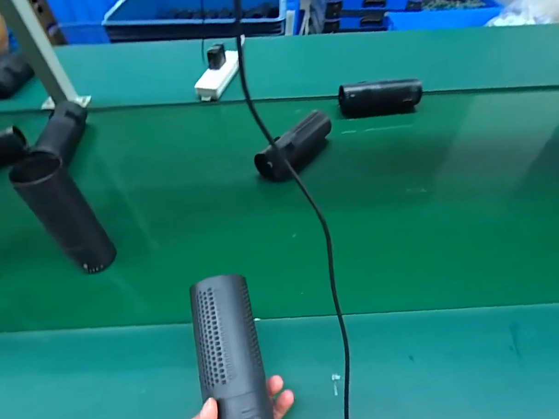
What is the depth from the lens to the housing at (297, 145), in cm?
61.1
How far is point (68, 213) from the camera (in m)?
0.402
